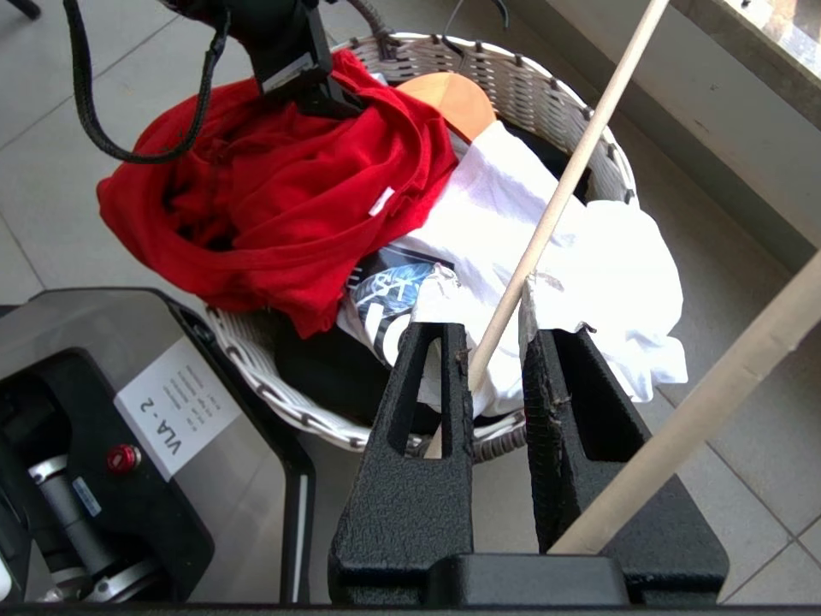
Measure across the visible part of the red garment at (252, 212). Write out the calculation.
True size: about 20.4 cm
Edges: (184, 289), (372, 78)
Size in the image = sqrt((372 - 184)^2 + (289 - 78)^2) = 283 px
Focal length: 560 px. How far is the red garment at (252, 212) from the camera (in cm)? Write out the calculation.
Distance = focal length * true size / size in the image = 560 * 20.4 / 283 = 40.4 cm
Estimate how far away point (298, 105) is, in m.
0.37
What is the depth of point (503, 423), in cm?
35.4
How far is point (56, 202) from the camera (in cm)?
89.7
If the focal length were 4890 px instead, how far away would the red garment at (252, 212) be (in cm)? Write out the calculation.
Distance = focal length * true size / size in the image = 4890 * 20.4 / 283 = 352.5 cm
